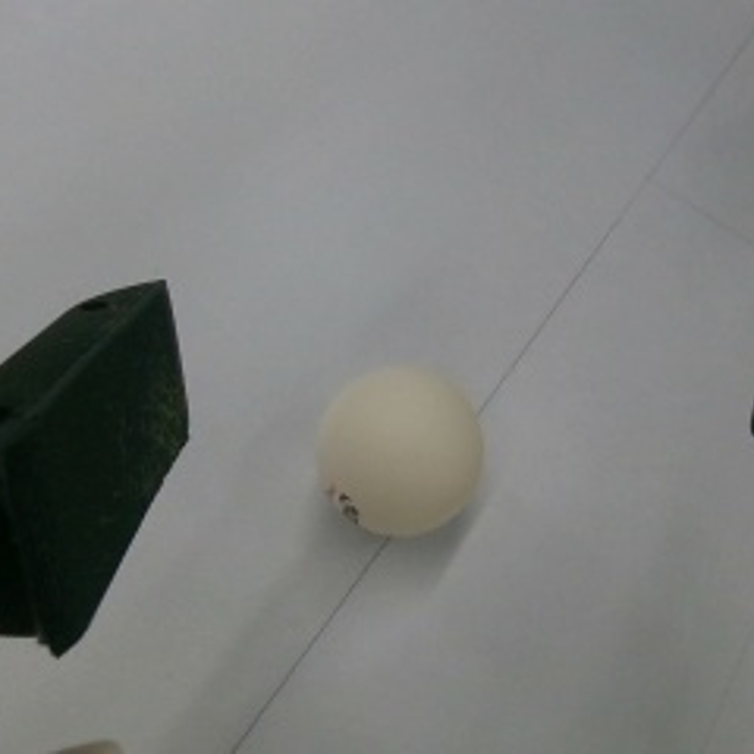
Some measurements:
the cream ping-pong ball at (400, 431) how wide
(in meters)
Looks like 0.037 m.
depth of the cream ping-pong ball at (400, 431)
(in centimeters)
About 14.8 cm.
